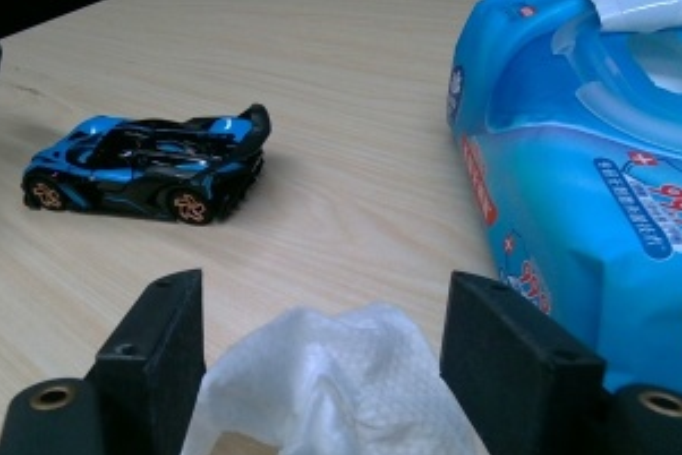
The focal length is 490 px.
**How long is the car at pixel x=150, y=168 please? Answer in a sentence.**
My estimate is 5.1 inches.

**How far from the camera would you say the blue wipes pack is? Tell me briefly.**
About 6.0 inches.

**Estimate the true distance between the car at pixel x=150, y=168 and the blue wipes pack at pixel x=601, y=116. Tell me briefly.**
Roughly 7.4 inches.

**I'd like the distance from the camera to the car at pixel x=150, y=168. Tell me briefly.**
Roughly 9.6 inches.

